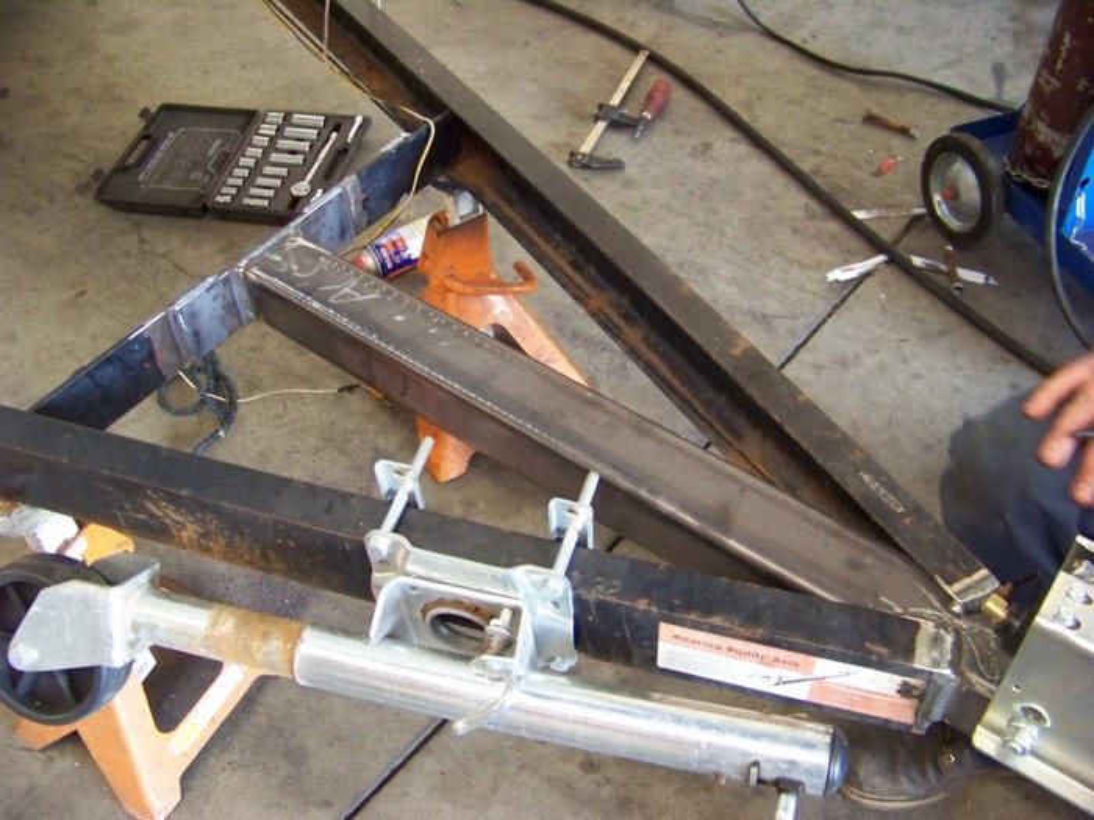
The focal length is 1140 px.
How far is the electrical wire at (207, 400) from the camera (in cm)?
170.3
